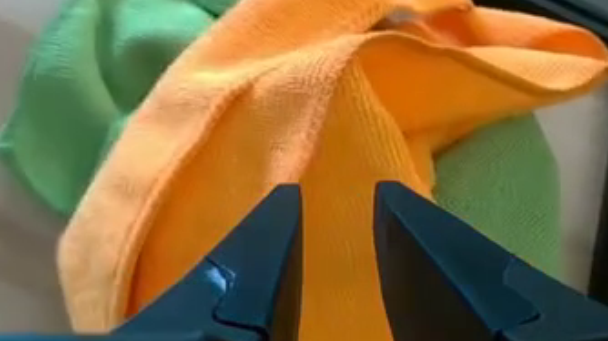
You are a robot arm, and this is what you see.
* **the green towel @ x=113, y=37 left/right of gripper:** left
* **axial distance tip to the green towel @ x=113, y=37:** 157 millimeters
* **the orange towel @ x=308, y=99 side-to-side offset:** 7 millimeters to the left
